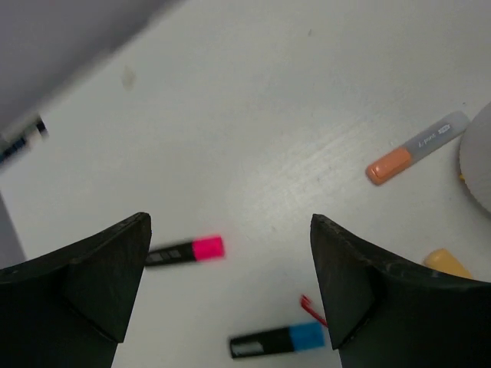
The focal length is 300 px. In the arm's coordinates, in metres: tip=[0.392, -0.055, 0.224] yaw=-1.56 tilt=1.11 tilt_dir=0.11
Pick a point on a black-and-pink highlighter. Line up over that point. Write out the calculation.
Black-and-pink highlighter: pixel (200, 249)
Where the gripper would land: (274, 239)
Gap right in the image ~ -0.087 m
Gap up in the image ~ -0.011 m
Image right, in the arm's axes = (cos(yaw), sin(yaw)) = (cos(-1.56), sin(-1.56)) = (0.011, -1.000)
Image up, in the arm's axes = (-sin(yaw), cos(yaw)) = (1.000, 0.011)
Move = gap right * image right + gap up * image up = -0.087 * (0.011, -1.000) + (-0.011) * (1.000, 0.011) = (-0.012, 0.087) m
Target = tip + move = (0.392, -0.055) + (-0.012, 0.087) = (0.380, 0.032) m
Distance to move = sqrt((-0.012)**2 + 0.087**2) = 0.088 m
Lined up already (within 0.02 m)? 0.088 >= 0.02, so no
